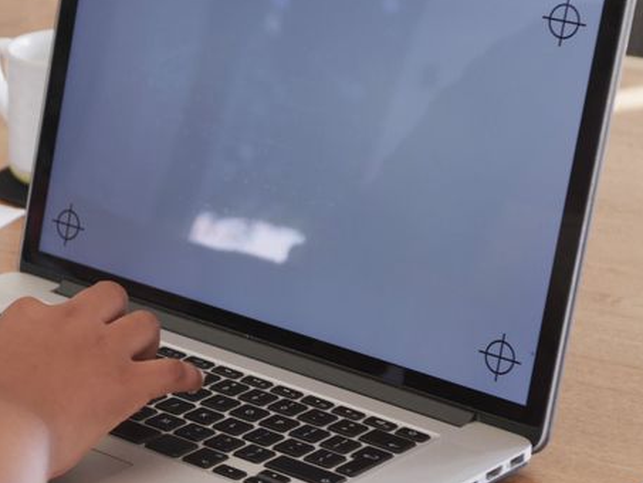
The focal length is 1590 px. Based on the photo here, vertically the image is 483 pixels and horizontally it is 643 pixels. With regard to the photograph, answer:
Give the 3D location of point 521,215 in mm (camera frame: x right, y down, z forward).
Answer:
(100, -13, 821)

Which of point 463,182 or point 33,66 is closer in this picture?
point 463,182

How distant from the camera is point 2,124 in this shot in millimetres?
1295

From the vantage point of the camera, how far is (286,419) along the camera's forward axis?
827 mm

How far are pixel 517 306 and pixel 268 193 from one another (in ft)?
0.52

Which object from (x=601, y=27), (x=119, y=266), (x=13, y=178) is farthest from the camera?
(x=13, y=178)

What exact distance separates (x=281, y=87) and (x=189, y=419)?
20 centimetres

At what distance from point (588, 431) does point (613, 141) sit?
18.6 inches

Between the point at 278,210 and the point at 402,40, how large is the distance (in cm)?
12

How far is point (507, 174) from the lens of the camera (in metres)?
0.82

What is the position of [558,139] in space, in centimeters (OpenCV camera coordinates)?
(12, -5, 81)

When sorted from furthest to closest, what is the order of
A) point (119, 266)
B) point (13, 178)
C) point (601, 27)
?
point (13, 178)
point (119, 266)
point (601, 27)

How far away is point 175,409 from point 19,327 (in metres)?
0.10

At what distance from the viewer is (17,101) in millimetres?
1143

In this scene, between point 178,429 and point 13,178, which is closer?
point 178,429

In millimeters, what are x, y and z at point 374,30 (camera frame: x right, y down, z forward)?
(28, -114, 868)

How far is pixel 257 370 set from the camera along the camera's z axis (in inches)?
34.8

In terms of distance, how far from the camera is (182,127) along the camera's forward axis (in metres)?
0.93

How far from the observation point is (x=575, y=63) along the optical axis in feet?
2.64

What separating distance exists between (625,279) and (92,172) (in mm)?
363

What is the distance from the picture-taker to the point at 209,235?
92cm

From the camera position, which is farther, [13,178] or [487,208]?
[13,178]

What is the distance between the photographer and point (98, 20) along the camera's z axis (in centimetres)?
96
